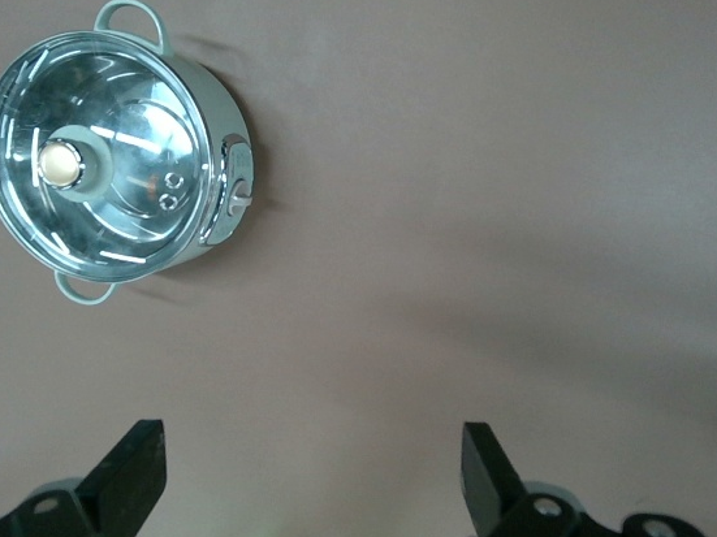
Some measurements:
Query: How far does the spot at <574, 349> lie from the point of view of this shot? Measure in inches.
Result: 24.2 inches
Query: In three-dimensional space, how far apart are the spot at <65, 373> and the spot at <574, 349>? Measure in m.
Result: 0.679 metres
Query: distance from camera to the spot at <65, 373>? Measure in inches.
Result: 27.4 inches
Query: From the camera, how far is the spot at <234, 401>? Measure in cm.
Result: 67.9 centimetres
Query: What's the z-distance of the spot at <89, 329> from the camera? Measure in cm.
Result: 67.7 centimetres
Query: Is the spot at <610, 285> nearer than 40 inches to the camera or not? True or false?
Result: True
